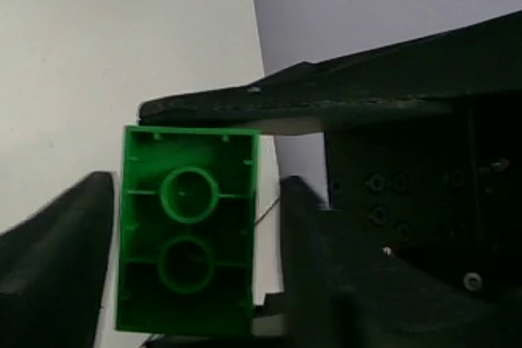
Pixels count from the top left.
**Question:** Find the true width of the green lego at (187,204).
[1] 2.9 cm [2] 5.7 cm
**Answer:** [1]

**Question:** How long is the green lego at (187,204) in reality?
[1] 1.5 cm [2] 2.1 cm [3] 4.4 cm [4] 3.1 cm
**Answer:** [3]

